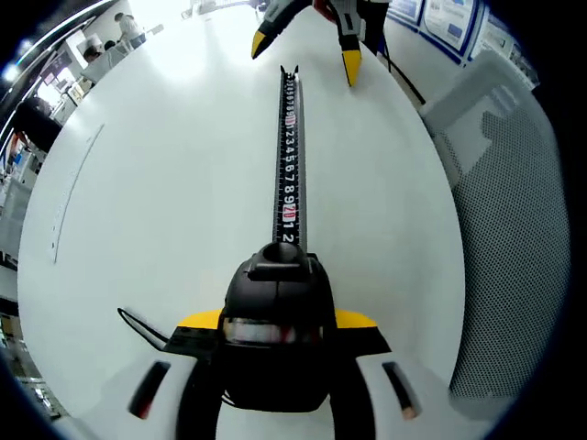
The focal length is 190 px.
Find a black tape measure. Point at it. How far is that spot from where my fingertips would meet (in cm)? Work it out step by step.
Where the fingertips would meet: pixel (291, 314), depth: about 11.6 cm
Black tape measure: pixel (288, 210), depth: about 14.7 cm
Forward = object depth - fingertip depth = 14.7 - 11.6 = 3.1 cm
Right of the fingertips: about -0.2 cm
Down from the fingertips: about -6.9 cm
Straight-line distance = sqrt(forward^2 + right^2 + down^2) = sqrt(3.1^2 + (-0.2)^2 + (-6.9)^2) = 7.6 cm
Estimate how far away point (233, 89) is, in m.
0.213
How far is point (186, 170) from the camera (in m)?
0.169
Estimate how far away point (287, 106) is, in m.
0.184
